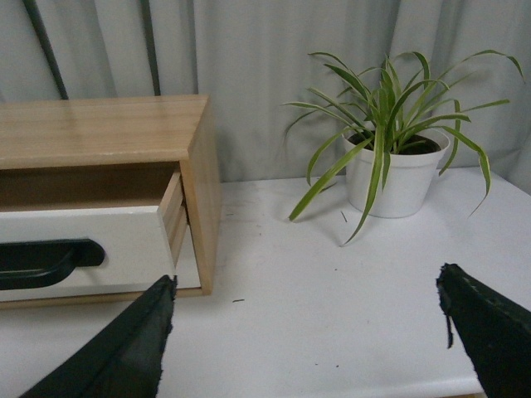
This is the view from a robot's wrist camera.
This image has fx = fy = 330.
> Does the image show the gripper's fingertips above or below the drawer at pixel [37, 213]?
In the image, the gripper's fingertips are below the drawer at pixel [37, 213].
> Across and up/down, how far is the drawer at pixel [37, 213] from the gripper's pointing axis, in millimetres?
It's 199 mm to the left and 75 mm down in the gripper's frame.
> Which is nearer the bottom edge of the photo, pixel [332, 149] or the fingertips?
The fingertips are nearer the bottom of the photo than pixel [332, 149].
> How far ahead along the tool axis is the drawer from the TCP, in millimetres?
Roughly 156 mm ahead of the tips.
